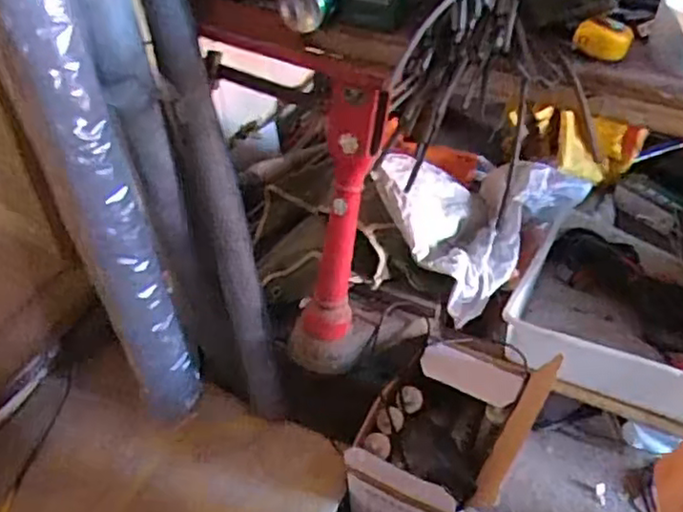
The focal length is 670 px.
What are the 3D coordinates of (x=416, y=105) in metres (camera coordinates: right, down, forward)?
(0.093, -0.186, 0.833)

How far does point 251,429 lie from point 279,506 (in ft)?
0.487

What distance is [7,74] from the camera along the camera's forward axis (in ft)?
2.975

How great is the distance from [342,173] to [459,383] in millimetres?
412

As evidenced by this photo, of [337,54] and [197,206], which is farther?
[197,206]

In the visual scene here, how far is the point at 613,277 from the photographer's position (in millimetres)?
1486

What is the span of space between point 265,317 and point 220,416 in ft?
0.638

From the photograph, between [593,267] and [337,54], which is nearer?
[337,54]

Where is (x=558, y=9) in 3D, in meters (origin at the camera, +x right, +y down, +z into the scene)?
(0.274, -0.312, 0.849)

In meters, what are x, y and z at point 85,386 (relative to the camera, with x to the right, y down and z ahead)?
(-0.469, 0.238, 1.228)

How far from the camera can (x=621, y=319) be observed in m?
1.412

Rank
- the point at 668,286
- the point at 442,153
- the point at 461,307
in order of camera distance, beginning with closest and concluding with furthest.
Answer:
the point at 461,307 → the point at 668,286 → the point at 442,153

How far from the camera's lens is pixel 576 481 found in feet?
4.168

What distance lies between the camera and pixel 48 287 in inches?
49.24

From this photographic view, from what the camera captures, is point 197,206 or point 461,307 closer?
point 197,206

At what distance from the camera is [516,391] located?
113.7 cm

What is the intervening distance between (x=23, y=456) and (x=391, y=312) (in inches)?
26.58

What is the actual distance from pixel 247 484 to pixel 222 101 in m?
0.872

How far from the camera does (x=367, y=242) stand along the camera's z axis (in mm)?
1235

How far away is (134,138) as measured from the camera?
975 mm

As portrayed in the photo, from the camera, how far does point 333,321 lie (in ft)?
3.693

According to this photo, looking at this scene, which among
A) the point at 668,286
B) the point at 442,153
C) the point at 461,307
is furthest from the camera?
the point at 442,153

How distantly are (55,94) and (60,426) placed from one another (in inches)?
23.55
